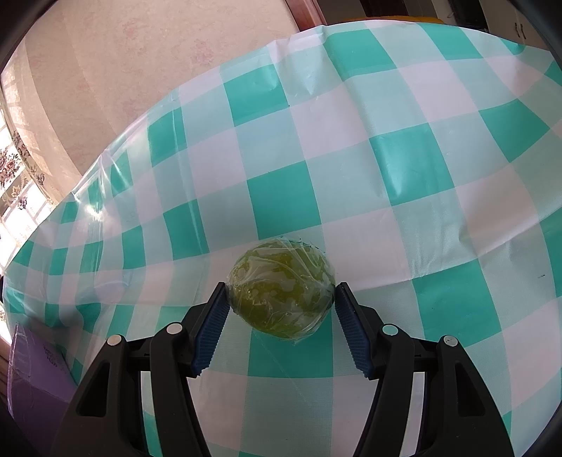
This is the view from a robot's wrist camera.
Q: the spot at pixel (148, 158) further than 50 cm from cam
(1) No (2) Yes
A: (1) No
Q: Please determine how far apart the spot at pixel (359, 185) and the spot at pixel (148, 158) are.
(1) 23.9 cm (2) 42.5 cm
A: (1) 23.9 cm
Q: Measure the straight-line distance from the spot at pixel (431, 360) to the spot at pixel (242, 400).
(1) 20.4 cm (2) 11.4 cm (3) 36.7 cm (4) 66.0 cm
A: (2) 11.4 cm
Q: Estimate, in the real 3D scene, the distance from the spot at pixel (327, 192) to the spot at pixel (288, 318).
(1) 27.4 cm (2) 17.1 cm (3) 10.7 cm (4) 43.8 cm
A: (3) 10.7 cm
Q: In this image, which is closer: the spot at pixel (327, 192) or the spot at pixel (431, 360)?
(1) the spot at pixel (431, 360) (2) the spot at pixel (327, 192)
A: (1) the spot at pixel (431, 360)
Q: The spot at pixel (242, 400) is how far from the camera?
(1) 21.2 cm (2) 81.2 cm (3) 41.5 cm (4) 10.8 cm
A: (4) 10.8 cm
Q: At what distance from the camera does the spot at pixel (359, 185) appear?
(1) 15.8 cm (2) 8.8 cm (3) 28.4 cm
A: (1) 15.8 cm
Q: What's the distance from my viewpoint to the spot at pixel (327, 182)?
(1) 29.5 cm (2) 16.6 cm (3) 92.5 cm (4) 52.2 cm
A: (2) 16.6 cm
